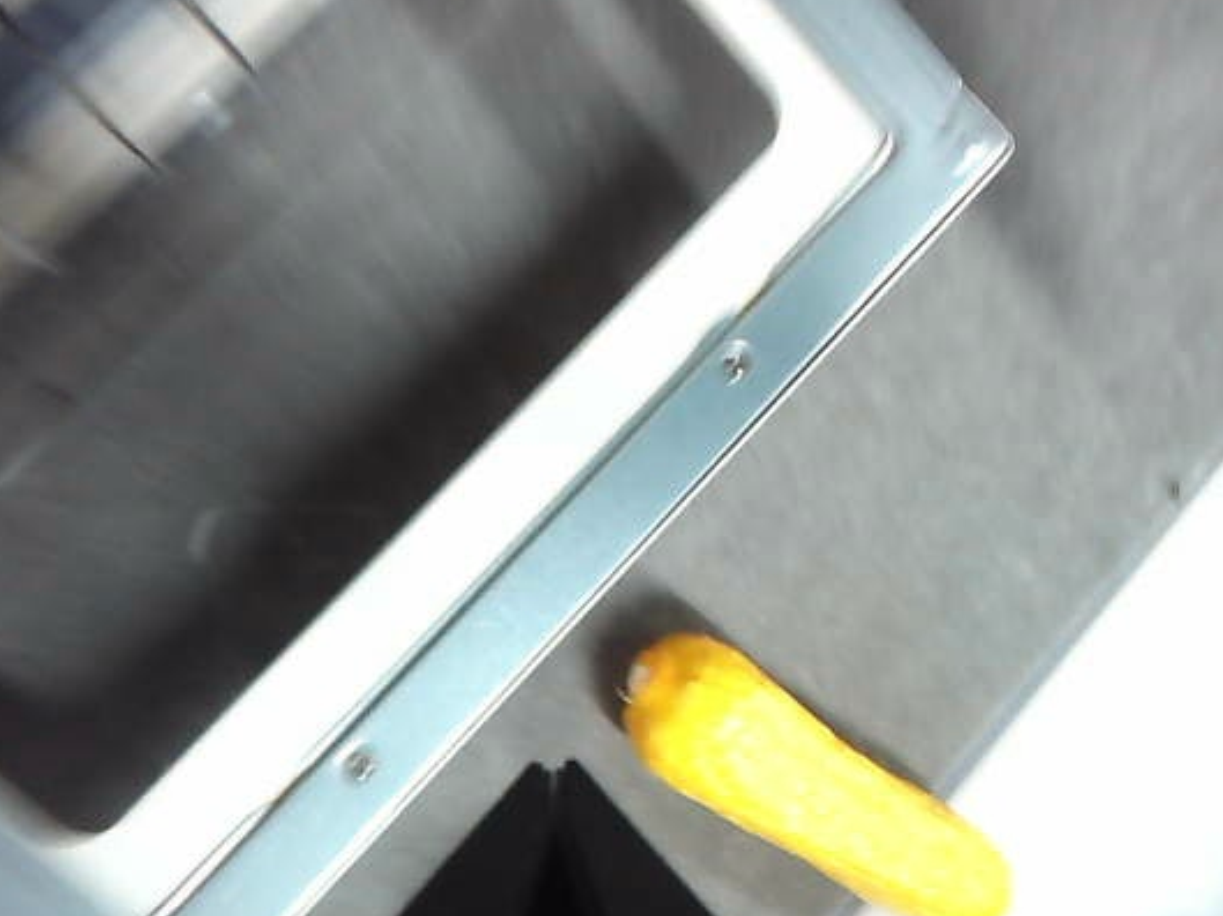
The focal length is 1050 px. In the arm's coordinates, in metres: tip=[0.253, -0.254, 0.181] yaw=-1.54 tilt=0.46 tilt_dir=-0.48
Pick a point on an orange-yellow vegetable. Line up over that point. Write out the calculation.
Orange-yellow vegetable: pixel (715, 727)
Going straight down, the gripper lands at: (443, 691)
Error right in the picture ≈ 0.071 m
Error up in the picture ≈ -0.013 m
Picture right, in the arm's axes = (cos(yaw), sin(yaw)) = (cos(-1.54), sin(-1.54)) = (0.031, -1.000)
Picture up, in the arm's axes = (-sin(yaw), cos(yaw)) = (1.000, 0.031)
Move = error right × picture right + error up × picture up = 0.071 × (0.031, -1.000) + (-0.013) × (1.000, 0.031) = (-0.011, -0.071) m
New position = tip + move = (0.253, -0.254) + (-0.011, -0.071) = (0.242, -0.325) m
Length of the move = √((-0.011)² + (-0.071)²) = 0.072 m
Lined up before moving (within 0.02 m)? 0.072 ≥ 0.02, so no
